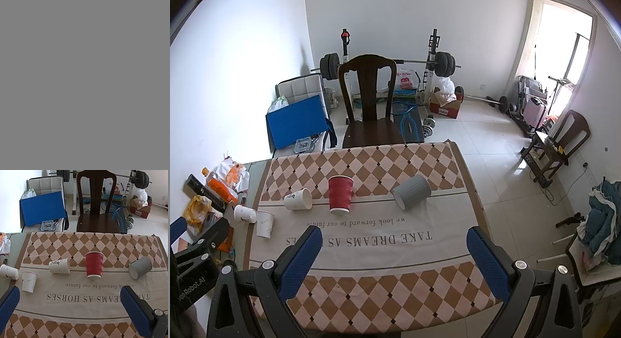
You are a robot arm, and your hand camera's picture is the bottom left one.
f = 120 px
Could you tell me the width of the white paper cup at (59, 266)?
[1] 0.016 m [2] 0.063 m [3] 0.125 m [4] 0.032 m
2
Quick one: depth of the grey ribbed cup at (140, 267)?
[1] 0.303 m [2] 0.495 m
2
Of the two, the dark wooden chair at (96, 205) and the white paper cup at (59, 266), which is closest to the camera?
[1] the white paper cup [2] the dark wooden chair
1
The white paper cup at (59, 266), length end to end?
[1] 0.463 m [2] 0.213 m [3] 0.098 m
3
